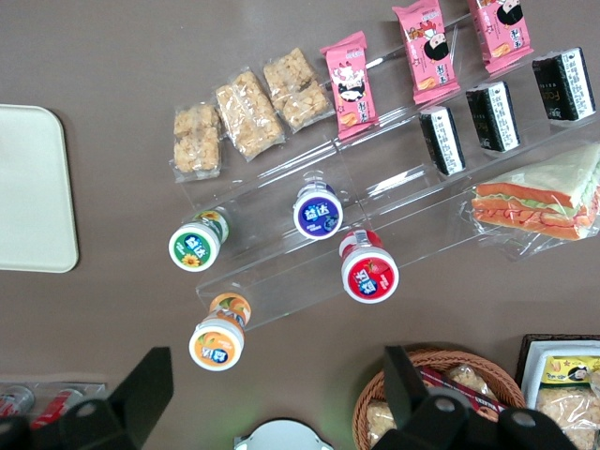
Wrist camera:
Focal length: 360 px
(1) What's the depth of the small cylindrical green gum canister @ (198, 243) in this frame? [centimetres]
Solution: 41.0 centimetres, roughly.
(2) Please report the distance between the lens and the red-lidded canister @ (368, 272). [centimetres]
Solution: Somewhere near 34.8 centimetres.
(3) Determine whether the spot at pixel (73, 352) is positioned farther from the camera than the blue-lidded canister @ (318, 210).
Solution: Yes
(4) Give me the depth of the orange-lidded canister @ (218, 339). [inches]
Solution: Roughly 14.7 inches.
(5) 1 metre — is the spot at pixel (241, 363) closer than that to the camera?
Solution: Yes
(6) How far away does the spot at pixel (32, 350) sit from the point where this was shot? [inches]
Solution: I'd estimate 25.6 inches.
